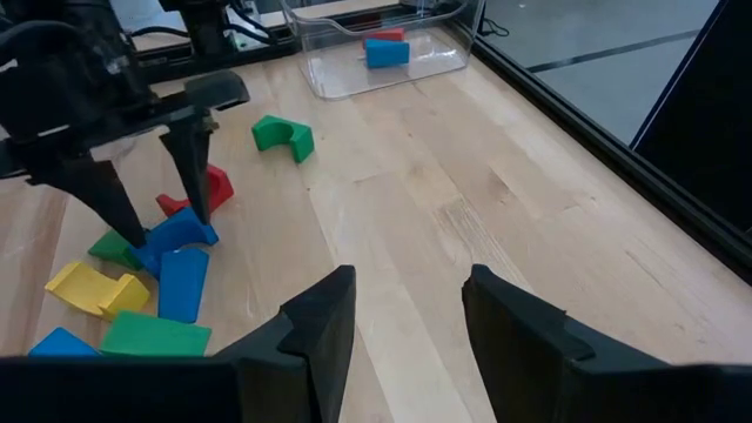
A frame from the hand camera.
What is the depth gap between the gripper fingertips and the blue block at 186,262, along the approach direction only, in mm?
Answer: 177 mm forward.
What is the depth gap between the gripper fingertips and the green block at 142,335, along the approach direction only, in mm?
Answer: 123 mm forward.
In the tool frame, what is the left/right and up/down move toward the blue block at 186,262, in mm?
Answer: The sideways and vertical offset from the gripper's axis to the blue block at 186,262 is 167 mm to the left and 90 mm down.
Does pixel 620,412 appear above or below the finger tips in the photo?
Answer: Pixel 620,412 appears below the finger tips in the photo.
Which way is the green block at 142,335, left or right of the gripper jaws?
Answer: Pretty sure it's left.
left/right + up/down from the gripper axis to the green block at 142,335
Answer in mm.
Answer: It's 178 mm to the left and 119 mm down.
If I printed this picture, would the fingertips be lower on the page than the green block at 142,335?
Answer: No.
